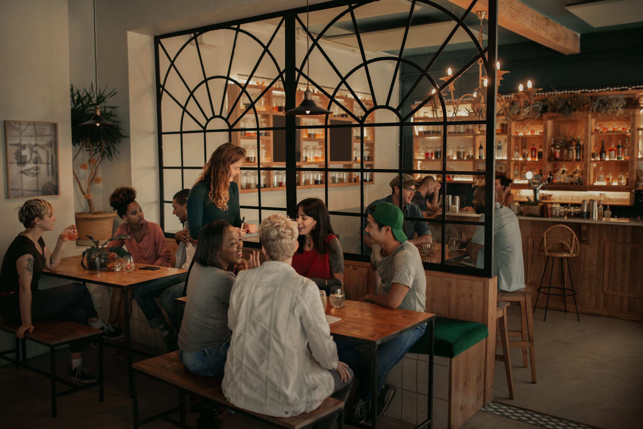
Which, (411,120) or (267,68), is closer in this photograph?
(267,68)

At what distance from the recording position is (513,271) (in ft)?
13.2

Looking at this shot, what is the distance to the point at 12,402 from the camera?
3.69m

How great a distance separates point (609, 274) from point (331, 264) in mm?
3784

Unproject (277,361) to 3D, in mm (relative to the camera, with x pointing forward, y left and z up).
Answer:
(2221, 181, -601)

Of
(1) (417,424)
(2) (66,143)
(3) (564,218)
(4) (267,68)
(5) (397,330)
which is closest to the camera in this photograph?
(5) (397,330)

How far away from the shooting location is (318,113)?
3656 mm

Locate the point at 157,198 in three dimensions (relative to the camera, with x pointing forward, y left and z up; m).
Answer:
(5.68, 1.71, 0.17)

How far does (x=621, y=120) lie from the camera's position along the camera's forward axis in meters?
8.17

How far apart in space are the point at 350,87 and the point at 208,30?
5.53ft

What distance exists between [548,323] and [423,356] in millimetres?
2973

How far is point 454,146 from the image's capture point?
10023mm

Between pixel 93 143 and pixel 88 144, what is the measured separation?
0.14 m

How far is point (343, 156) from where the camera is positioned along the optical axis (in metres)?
5.13

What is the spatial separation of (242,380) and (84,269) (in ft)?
7.94

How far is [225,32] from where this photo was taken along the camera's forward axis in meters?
6.25

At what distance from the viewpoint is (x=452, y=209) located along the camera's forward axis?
6.04 meters

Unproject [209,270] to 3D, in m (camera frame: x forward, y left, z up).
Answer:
(2.73, 0.56, -0.28)

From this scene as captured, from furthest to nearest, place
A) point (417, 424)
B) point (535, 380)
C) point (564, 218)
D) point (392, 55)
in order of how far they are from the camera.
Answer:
point (392, 55) → point (564, 218) → point (535, 380) → point (417, 424)

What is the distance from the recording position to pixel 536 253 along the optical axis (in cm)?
634

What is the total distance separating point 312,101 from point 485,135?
7141 millimetres

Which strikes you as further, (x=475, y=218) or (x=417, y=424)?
(x=475, y=218)
